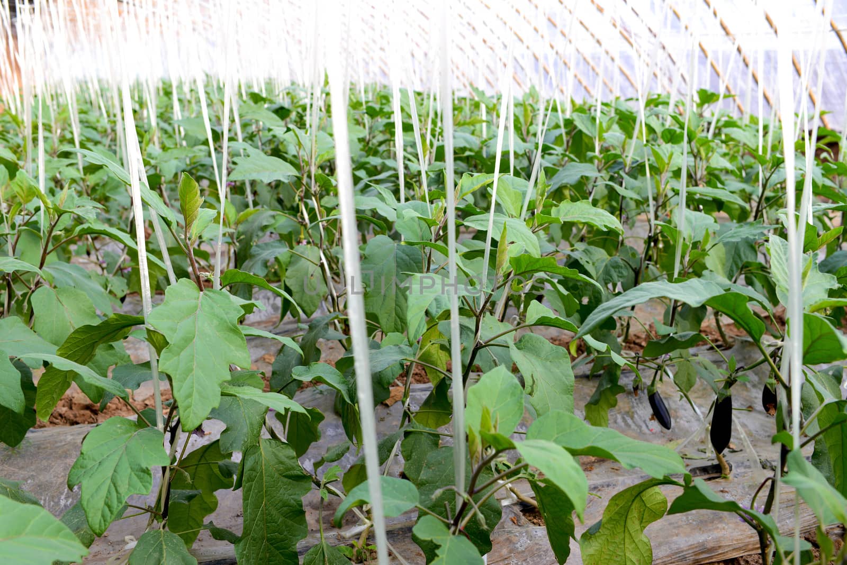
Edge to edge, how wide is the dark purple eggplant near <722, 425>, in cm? 3.7 cm.
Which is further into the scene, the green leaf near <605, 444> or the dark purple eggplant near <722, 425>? The dark purple eggplant.
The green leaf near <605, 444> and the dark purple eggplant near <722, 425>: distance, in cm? 55.7 cm.
